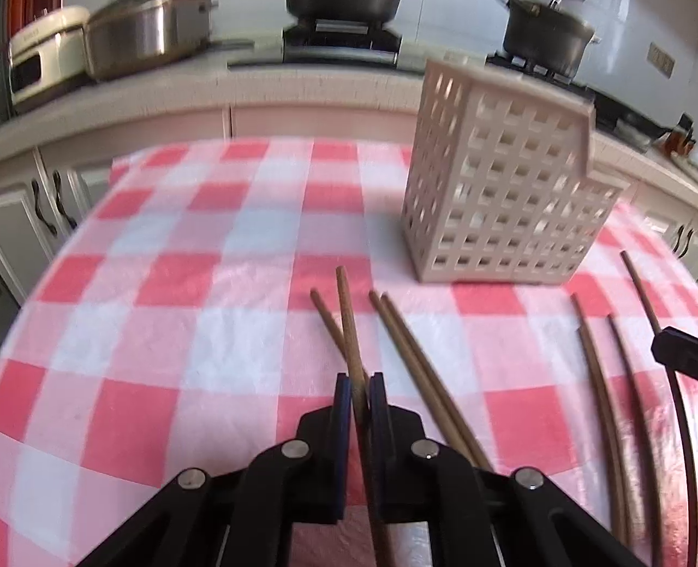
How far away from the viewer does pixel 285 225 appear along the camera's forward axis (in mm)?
275

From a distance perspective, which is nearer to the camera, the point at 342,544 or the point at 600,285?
the point at 342,544

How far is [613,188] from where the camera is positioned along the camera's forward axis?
17.5 centimetres

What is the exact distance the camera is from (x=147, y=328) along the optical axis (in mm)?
188

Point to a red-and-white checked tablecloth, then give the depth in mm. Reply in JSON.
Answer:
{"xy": [154, 379], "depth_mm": 163}

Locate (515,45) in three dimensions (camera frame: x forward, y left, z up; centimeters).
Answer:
(53.1, -35.3, 52.8)

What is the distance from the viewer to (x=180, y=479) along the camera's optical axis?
5.9cm

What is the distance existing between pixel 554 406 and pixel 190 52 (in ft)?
2.818

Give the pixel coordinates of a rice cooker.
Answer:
(39,60)

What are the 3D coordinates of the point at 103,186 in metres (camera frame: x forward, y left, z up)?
(0.437, 0.410, 0.168)

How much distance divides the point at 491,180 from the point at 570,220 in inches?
3.00

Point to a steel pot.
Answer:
(149,35)

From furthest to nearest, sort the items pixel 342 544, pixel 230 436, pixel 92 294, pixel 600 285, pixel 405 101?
pixel 405 101, pixel 600 285, pixel 92 294, pixel 230 436, pixel 342 544

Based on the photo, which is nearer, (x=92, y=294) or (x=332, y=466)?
(x=332, y=466)

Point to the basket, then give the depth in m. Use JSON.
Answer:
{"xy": [503, 194], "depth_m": 0.183}

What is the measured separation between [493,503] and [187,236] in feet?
0.899

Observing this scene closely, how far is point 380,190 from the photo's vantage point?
33.1cm

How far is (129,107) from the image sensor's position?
34.2 centimetres

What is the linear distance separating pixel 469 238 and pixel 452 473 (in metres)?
0.172

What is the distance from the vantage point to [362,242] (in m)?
0.264

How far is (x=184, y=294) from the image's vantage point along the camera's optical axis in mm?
211
